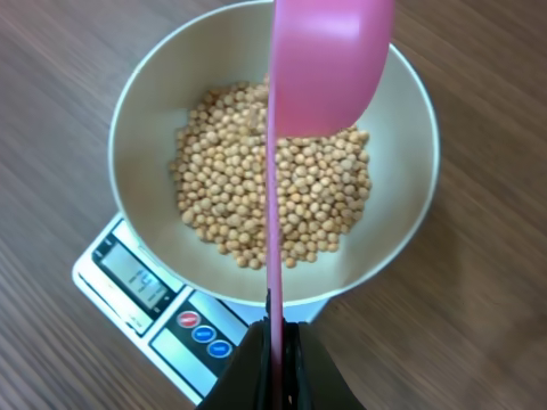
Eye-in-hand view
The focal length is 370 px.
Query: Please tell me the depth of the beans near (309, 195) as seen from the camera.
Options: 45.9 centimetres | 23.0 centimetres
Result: 23.0 centimetres
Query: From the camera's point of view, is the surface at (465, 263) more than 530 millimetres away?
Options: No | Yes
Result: No
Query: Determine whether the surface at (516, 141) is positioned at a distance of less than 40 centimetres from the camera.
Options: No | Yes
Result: Yes
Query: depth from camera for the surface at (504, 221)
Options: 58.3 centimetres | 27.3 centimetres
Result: 27.3 centimetres
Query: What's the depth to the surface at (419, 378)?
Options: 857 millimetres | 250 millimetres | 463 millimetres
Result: 250 millimetres
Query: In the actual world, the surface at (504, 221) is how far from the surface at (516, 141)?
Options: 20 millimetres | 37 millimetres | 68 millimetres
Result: 68 millimetres
